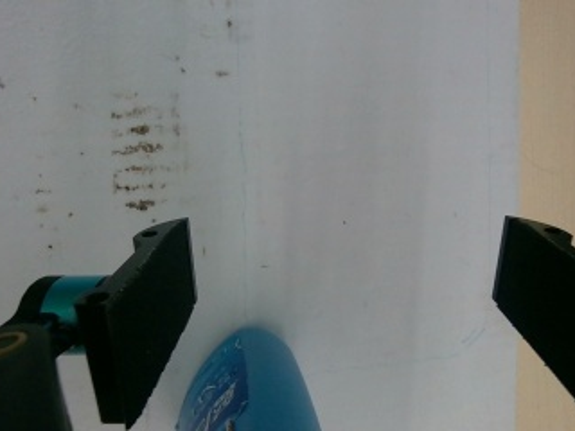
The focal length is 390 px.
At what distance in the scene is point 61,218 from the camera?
0.234 m

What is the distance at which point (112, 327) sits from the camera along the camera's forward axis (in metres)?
0.065

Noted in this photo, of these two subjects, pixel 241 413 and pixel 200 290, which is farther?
pixel 200 290

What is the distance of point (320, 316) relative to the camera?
26.2 centimetres

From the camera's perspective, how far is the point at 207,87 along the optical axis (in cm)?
24.4

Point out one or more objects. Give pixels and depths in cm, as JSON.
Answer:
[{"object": "smudged white tabletop", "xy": [354, 135], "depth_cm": 26.1}, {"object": "bottle", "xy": [250, 385], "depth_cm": 17.4}]

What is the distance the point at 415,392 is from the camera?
0.905 ft

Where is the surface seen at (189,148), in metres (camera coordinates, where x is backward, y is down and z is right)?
(-0.244, -0.042, -0.060)

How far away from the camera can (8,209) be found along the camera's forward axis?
0.229 metres

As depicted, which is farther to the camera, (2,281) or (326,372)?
(326,372)

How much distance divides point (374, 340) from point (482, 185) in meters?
0.136

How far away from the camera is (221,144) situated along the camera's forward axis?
247mm

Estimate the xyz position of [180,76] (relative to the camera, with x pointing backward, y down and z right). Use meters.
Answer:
(-0.241, -0.085, -0.065)

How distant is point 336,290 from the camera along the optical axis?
0.263 m

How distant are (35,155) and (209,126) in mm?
101

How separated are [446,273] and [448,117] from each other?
0.112 metres

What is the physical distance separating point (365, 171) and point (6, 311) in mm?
234
